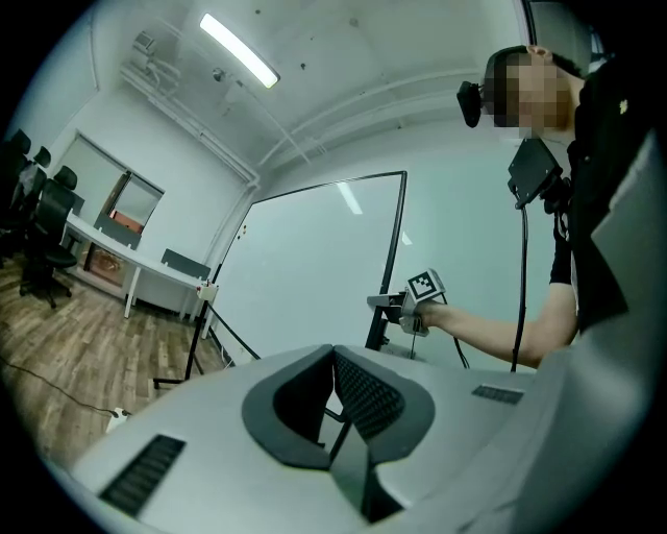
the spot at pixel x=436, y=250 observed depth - 77.1 cm
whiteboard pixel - x=303, y=272
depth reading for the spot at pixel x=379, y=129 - 172.1 cm
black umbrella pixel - No black umbrella in view
